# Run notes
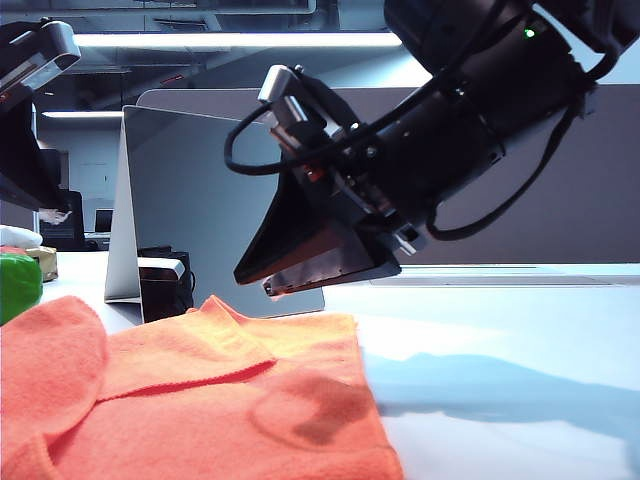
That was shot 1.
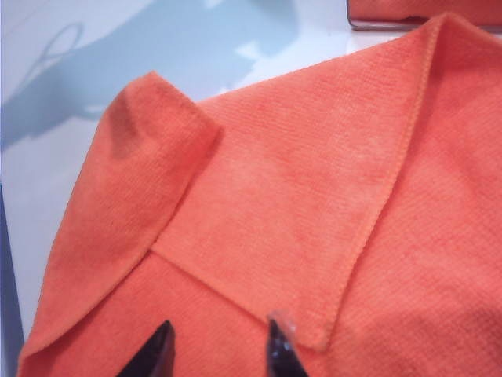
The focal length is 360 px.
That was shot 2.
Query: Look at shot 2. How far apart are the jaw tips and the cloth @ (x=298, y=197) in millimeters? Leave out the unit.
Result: 85
